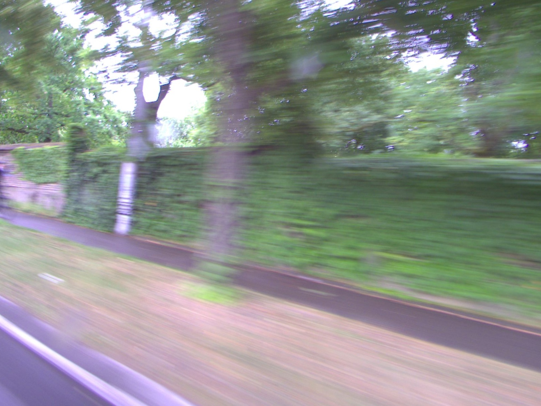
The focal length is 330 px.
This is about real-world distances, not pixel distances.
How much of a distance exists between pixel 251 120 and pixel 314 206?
10.8 ft

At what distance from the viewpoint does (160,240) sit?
29.0 ft

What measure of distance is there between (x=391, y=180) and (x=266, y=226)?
2.79 meters

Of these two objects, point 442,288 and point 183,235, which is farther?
point 183,235

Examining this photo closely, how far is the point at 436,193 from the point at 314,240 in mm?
2425

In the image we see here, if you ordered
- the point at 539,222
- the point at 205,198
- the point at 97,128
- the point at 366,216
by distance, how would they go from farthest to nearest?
the point at 97,128
the point at 205,198
the point at 366,216
the point at 539,222

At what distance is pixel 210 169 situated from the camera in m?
8.59

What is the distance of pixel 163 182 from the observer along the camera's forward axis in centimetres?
938

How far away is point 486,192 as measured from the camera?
565 centimetres

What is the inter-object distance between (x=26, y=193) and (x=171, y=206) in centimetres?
815

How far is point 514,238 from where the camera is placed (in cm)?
544

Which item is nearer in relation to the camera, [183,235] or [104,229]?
[183,235]

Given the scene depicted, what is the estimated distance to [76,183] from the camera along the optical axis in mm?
10977

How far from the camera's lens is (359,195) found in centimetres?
663

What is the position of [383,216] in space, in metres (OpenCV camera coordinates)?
(2.16, 0.25, 6.39)

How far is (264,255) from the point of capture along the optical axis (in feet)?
23.8

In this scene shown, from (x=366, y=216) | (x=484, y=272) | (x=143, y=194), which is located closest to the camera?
(x=484, y=272)

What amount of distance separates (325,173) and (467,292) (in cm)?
326

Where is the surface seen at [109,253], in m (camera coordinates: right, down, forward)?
(-3.29, 0.99, 6.70)

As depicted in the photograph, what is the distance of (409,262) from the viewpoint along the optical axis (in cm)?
621

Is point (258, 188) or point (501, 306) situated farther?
point (258, 188)

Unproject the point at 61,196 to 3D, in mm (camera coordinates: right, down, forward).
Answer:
(-7292, -237, 11480)

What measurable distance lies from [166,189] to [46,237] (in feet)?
9.92
